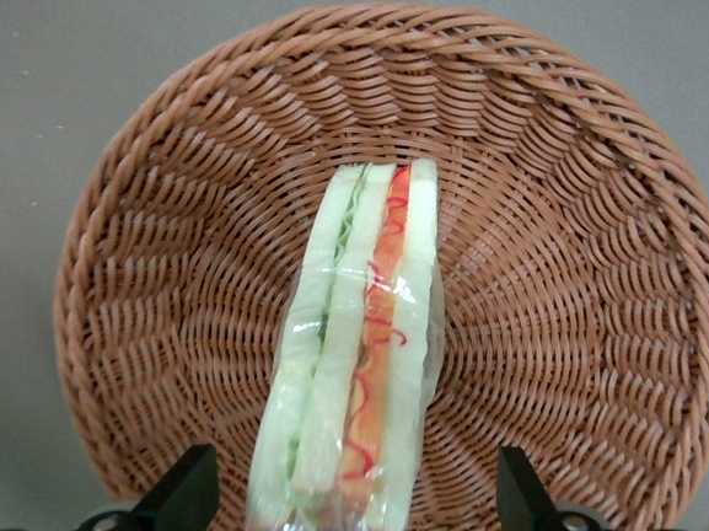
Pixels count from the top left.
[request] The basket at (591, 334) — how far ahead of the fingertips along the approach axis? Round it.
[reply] Roughly 8 cm.
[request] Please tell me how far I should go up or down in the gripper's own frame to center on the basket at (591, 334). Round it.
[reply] 2 cm up.
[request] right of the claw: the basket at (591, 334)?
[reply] Yes.
